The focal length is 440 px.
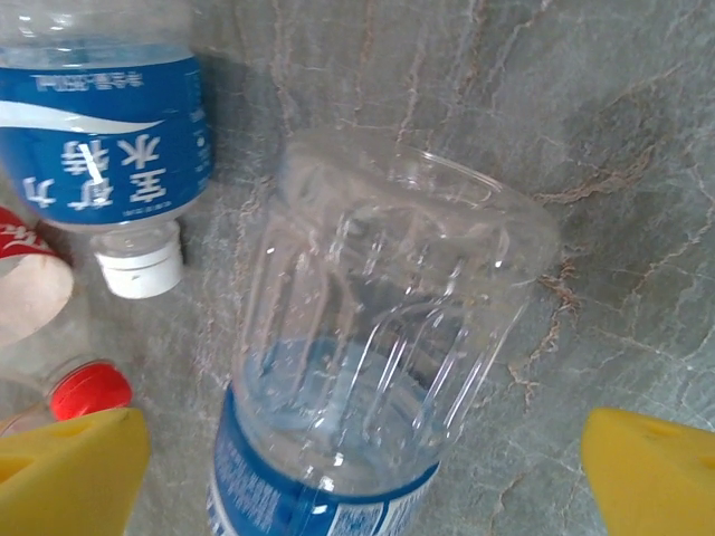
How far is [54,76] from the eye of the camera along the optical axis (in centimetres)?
11.4

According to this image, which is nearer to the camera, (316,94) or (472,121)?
(472,121)

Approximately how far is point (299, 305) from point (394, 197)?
0.058 metres

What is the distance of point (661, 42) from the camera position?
0.320 ft

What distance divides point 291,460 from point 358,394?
0.022 metres

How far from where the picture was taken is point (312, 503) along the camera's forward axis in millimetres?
99

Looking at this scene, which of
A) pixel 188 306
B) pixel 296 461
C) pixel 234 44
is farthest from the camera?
pixel 188 306

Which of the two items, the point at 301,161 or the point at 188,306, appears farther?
the point at 188,306

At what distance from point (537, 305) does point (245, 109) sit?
0.119 metres

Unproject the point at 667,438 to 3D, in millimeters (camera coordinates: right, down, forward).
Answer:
(54, 31, 76)

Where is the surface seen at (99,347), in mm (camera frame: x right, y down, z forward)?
(-150, 48, 247)

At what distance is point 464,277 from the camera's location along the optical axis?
13.3 centimetres

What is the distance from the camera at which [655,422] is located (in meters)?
0.082

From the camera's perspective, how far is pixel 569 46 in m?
0.106

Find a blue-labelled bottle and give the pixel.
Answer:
(380, 335)

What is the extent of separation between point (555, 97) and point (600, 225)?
0.113 feet

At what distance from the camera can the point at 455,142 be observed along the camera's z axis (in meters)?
0.125

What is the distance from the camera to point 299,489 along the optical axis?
0.099 meters
